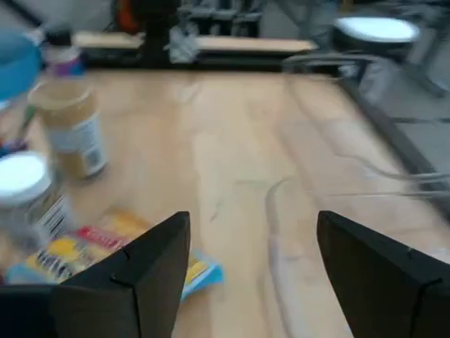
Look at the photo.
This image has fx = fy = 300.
Horizontal alignment with the white-lidded jar at (29, 203) requires moving which way, left or right?
I'd say left.

Report the distance the white-lidded jar at (29, 203) lies ahead of the fingertips along the gripper's heading. [centimeters]
It's 10.8 centimeters.

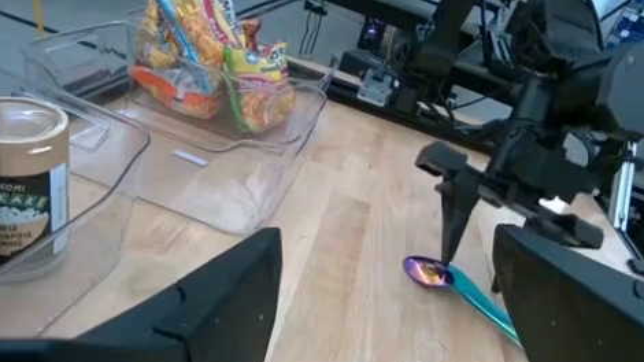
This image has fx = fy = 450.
Horizontal alignment with the spoon requires moving which way, left or right?
I'd say right.

Report the distance the spoon lies ahead of the fingertips along the gripper's heading. [centimeters]
It's 27.8 centimeters.

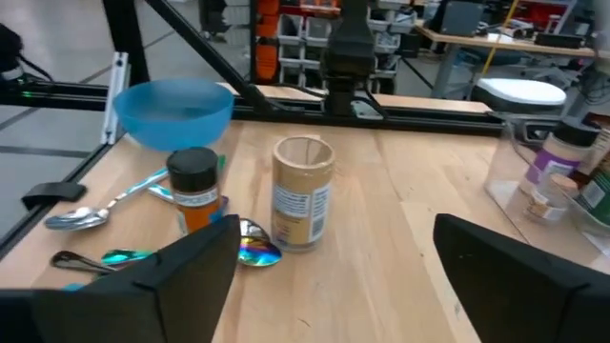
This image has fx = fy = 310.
Horizontal alignment with the purple label at (551, 165) requires moving which way, left or right?
I'd say right.

Report the distance the purple label at (551, 165) lies ahead of the fingertips along the gripper's heading. [centimeters]
It's 27.3 centimeters.

